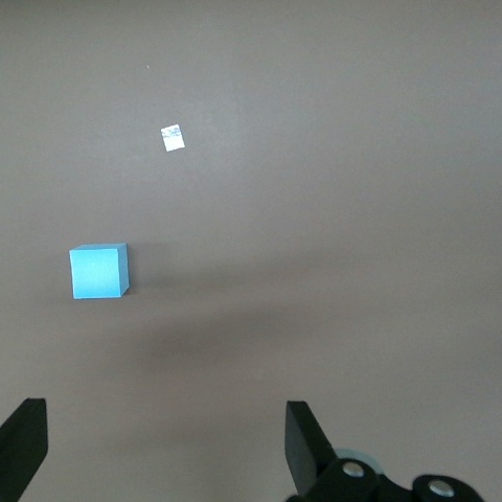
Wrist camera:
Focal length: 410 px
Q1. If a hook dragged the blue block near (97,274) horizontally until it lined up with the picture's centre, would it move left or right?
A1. right

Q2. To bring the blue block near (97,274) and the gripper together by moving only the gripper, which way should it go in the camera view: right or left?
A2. left

